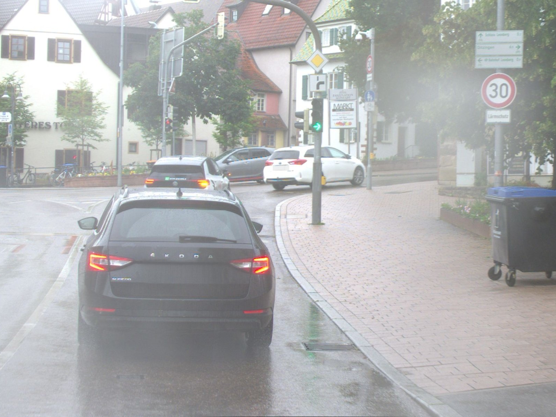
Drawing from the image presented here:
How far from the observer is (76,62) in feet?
219

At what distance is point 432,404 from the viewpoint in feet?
28.0

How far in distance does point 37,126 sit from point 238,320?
57874 millimetres

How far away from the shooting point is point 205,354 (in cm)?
977

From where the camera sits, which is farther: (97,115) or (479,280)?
(97,115)

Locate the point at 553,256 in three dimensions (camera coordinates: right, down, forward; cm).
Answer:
(367, 64, 1582)

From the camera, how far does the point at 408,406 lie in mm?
8464

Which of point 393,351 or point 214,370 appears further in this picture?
point 393,351

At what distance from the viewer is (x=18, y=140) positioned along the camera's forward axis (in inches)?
2167

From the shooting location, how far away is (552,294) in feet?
49.5

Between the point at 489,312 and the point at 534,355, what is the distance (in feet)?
10.0

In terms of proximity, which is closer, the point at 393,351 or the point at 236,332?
the point at 236,332

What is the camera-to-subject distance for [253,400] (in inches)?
381

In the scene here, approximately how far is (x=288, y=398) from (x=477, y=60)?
1685cm

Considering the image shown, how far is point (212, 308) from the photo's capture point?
9779mm

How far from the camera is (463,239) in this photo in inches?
925

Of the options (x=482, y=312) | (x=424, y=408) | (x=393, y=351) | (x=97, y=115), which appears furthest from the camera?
(x=97, y=115)

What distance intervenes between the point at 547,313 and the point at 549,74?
38.2 ft

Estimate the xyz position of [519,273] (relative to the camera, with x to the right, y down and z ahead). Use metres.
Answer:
(3.24, 0.86, 15.90)

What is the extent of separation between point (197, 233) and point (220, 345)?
3.08 ft

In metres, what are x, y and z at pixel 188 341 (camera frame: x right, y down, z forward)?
(-0.74, 1.09, 9.86)

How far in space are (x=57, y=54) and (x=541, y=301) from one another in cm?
5510

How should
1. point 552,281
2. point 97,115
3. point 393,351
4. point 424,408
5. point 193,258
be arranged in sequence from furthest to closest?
point 97,115 → point 552,281 → point 393,351 → point 193,258 → point 424,408
